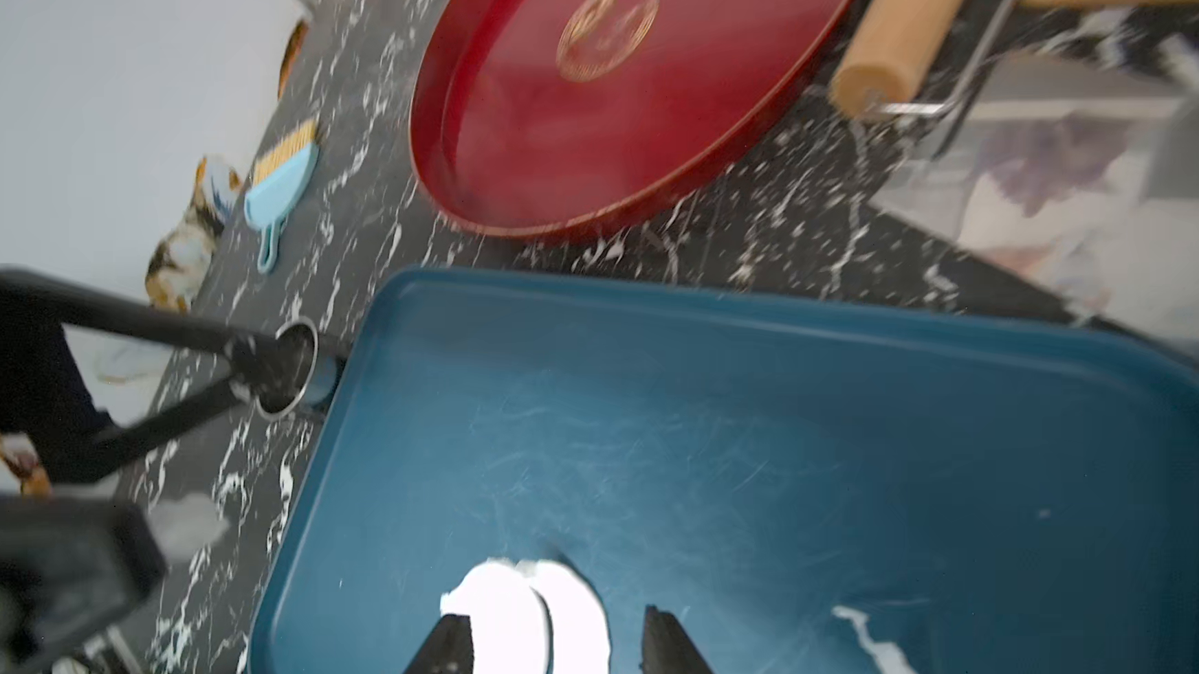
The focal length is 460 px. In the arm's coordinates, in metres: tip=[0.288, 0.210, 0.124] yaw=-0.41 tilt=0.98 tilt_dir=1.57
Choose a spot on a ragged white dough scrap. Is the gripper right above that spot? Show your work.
Ragged white dough scrap: at (497, 600)
Spot straight below the gripper: (696, 613)
Offset right in the picture ≈ -0.092 m
Offset up in the picture ≈ 0.003 m
Picture right, in the arm's axes = (cos(yaw), sin(yaw)) = (cos(-0.41), sin(-0.41)) = (0.917, -0.399)
Picture up, in the arm's axes = (-sin(yaw), cos(yaw)) = (0.399, 0.917)
Move = offset right × picture right + offset up × picture up = -0.092 × (0.917, -0.399) + 0.003 × (0.399, 0.917) = (-0.083, 0.039) m
Target = tip + move = (0.288, 0.210) + (-0.083, 0.039) = (0.205, 0.249) m
Distance to move = √((-0.083)² + 0.039²) = 0.092 m
Lined up (within 0.02 m)? 0.092 ≥ 0.02, so no
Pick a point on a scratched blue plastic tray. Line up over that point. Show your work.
Scratched blue plastic tray: at (767, 459)
Spot straight below the gripper: (696, 613)
Offset right in the picture ≈ 0.033 m
Offset up in the picture ≈ 0.050 m
Picture right, in the arm's axes = (cos(yaw), sin(yaw)) = (cos(-0.41), sin(-0.41)) = (0.917, -0.399)
Picture up, in the arm's axes = (-sin(yaw), cos(yaw)) = (0.399, 0.917)
Move = offset right × picture right + offset up × picture up = 0.033 × (0.917, -0.399) + 0.050 × (0.399, 0.917) = (0.050, 0.033) m
Target = tip + move = (0.288, 0.210) + (0.050, 0.033) = (0.338, 0.243) m
Distance to move = √(0.050² + 0.033²) = 0.060 m
Lined up to begin with (within 0.02 m)? 0.060 ≥ 0.02, so no
